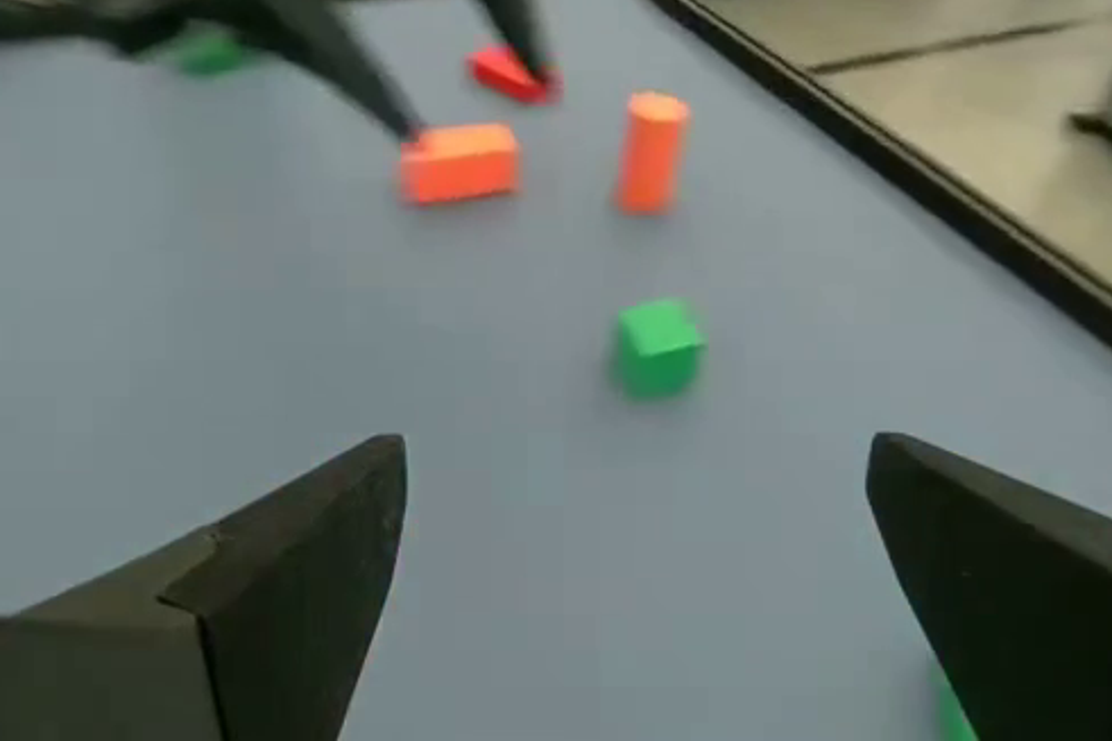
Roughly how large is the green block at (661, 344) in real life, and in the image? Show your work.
Physical size ≈ 4.2 cm
Edge pixels: (661, 300), (661, 395)
Size in pixels = 395 − 300 = 95 px
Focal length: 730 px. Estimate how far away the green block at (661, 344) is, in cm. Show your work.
Depth = focal length × physical size ÷ size in pixels = 730 × 4.2 ÷ 95 = 32.3 cm
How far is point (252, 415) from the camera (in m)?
0.31
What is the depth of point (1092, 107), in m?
2.23
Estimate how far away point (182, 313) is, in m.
0.34
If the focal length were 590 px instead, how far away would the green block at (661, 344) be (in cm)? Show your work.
Depth = focal length × physical size ÷ size in pixels = 590 × 4.2 ÷ 95 = 26.1 cm
